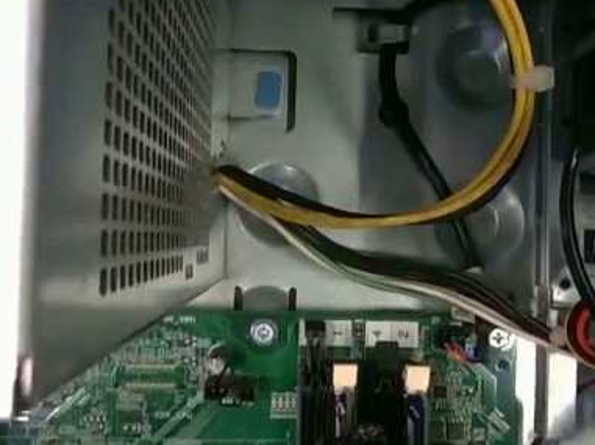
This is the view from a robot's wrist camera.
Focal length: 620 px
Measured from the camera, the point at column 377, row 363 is 0.19 m away.
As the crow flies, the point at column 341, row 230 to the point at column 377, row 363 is 0.04 m.
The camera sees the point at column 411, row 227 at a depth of 0.20 m.
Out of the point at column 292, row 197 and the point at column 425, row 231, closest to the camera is the point at column 292, row 197.
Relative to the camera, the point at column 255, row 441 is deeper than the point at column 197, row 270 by 0.05 m.
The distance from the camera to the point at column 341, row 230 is 0.20 m.
